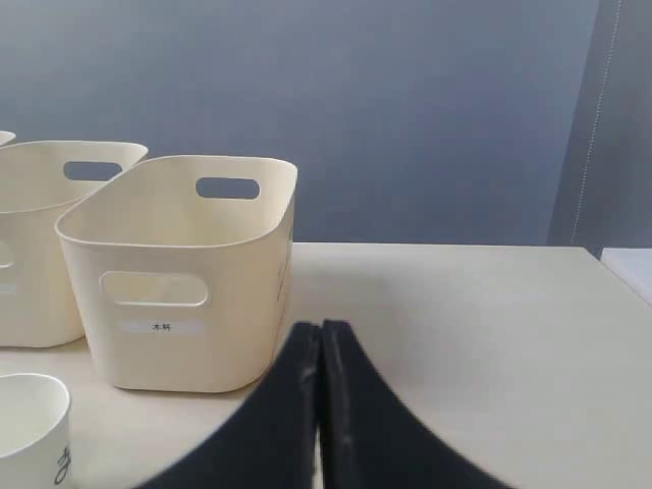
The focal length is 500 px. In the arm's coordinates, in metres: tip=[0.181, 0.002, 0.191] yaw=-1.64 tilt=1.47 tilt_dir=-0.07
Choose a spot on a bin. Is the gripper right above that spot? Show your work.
Bin: at (183, 270)
Where the gripper would land: below the image
Offset right in the image ≈ -0.099 m
Offset up in the image ≈ 0.218 m
Image right, in the arm's axes = (cos(yaw), sin(yaw)) = (cos(-1.64), sin(-1.64)) = (-0.069, -0.998)
Image up, in the arm's axes = (-sin(yaw), cos(yaw)) = (0.998, -0.069)
Move = offset right × image right + offset up × image up = -0.099 × (-0.069, -0.998) + 0.218 × (0.998, -0.069) = (0.224, 0.084) m
New position = tip + move = (0.181, 0.002) + (0.224, 0.084) = (0.405, 0.086) m
Length of the move = √(0.224² + 0.084²) = 0.239 m
Lined up (within 0.02 m)? 0.239 ≥ 0.02, so no
